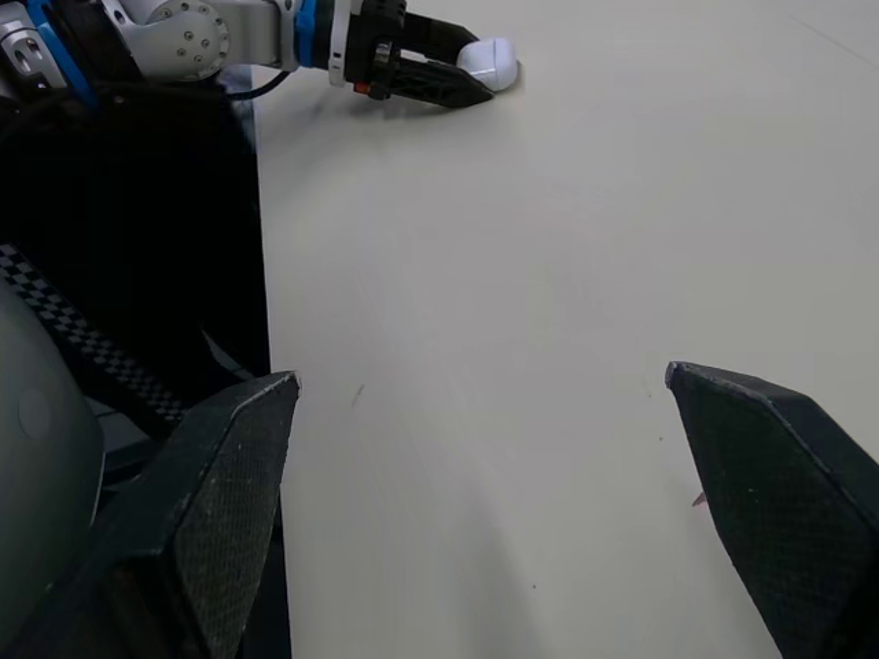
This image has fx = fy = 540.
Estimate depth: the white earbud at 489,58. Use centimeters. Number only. 38.3
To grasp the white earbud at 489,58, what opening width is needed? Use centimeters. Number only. 4.4
